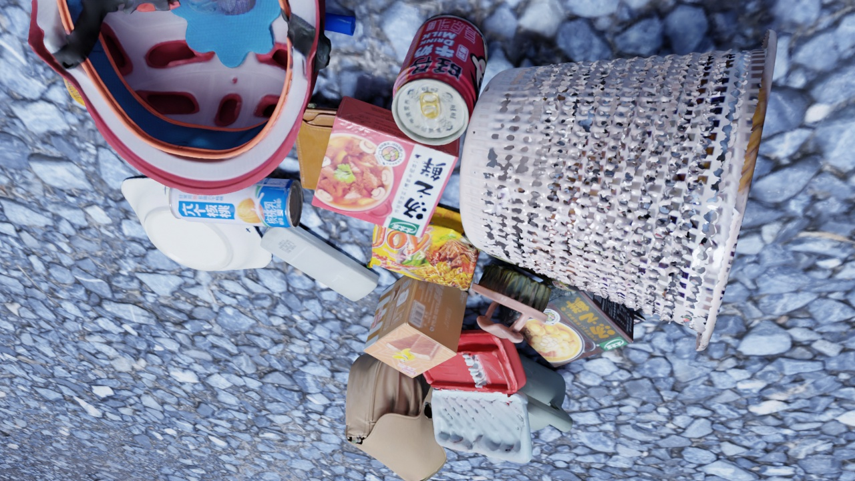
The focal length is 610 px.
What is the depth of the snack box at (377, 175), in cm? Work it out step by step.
Edges: (325, 149), (444, 188)
Physical size ~ 11.8 cm
Size in the image = sqrt((444 - 325)**2 + (188 - 149)**2) = 125 px
Distance from the camera = focal length * physical size / size in the image = 610 * 11.8 / 125 = 57.6 cm
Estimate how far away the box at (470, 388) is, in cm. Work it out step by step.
Edges: (476, 330), (477, 453)
Physical size ~ 15.5 cm
Size in the image = sqrt((477 - 476)**2 + (453 - 330)**2) = 123 px
Distance from the camera = focal length * physical size / size in the image = 610 * 15.5 / 123 = 76.9 cm
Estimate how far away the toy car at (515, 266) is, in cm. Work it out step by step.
Edges: (451, 207), (577, 291)
Physical size ~ 15.4 cm
Size in the image = sqrt((577 - 451)**2 + (291 - 207)**2) = 151 px
Distance from the camera = focal length * physical size / size in the image = 610 * 15.4 / 151 = 62.2 cm
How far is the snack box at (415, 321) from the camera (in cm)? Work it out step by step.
Edges: (428, 282), (407, 376)
Physical size ~ 11.8 cm
Size in the image = sqrt((428 - 407)**2 + (376 - 282)**2) = 96 px
Distance from the camera = focal length * physical size / size in the image = 610 * 11.8 / 96 = 75.0 cm
